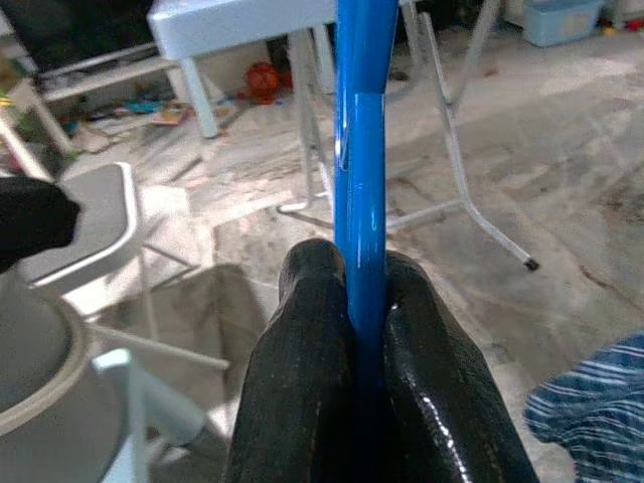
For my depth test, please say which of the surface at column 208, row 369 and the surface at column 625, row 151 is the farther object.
The surface at column 625, row 151.

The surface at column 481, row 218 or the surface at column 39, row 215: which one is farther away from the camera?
The surface at column 481, row 218.

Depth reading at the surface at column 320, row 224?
Around 1260 mm.

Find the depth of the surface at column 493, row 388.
Around 63 mm.

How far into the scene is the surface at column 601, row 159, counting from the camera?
Around 1254 mm.

